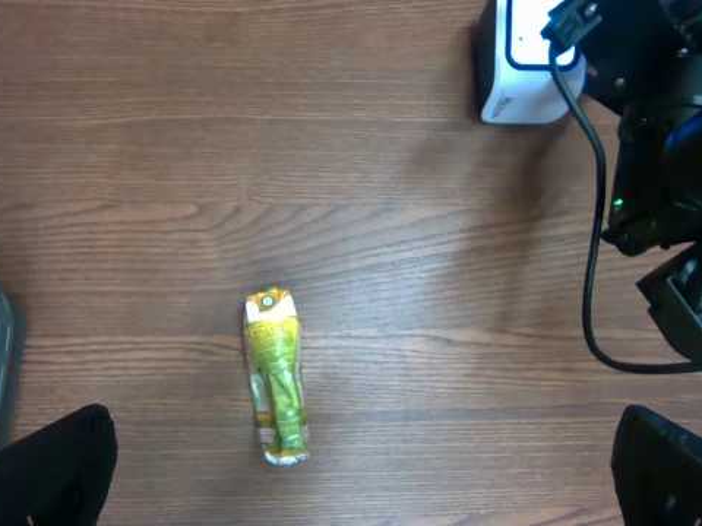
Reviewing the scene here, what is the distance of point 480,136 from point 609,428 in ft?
1.04

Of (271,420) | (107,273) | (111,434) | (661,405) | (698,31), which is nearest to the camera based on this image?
(111,434)

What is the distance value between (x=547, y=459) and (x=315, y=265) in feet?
0.93

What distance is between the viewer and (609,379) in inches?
18.18

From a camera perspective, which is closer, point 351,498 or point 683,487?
point 683,487

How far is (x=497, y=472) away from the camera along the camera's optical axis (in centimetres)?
43.2

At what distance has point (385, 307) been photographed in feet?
1.47

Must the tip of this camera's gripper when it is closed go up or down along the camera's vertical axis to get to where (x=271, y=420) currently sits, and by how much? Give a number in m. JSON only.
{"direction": "down", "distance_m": 0.094}

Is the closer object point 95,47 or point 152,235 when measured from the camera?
point 152,235

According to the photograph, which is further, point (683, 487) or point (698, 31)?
point (698, 31)

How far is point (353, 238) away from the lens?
1.503 ft

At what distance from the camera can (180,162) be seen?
0.45 m

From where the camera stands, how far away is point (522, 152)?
19.63 inches

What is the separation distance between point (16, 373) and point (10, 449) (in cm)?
39.7

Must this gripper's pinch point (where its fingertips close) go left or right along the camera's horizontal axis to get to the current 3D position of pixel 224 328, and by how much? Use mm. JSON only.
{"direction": "left", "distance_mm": 114}

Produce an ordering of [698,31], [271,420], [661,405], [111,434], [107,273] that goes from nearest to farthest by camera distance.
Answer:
[111,434], [698,31], [271,420], [107,273], [661,405]

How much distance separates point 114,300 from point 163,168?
0.13 m

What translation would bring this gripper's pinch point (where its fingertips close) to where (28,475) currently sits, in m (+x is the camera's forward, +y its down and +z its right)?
(-0.022, -0.001, -0.050)

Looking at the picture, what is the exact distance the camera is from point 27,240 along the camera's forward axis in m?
0.42

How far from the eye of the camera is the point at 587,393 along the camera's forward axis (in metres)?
0.46

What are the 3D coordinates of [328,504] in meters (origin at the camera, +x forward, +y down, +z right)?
(0.410, 0.210, -0.020)

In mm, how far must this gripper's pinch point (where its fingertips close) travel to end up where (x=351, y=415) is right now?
346

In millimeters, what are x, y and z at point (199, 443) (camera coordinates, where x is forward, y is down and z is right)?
(407, 155, -130)

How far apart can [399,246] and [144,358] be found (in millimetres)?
254

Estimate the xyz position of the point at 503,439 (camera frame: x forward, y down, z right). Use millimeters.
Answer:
(438, 164, 142)

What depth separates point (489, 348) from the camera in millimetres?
453

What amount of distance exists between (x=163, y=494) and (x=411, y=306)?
0.886 feet
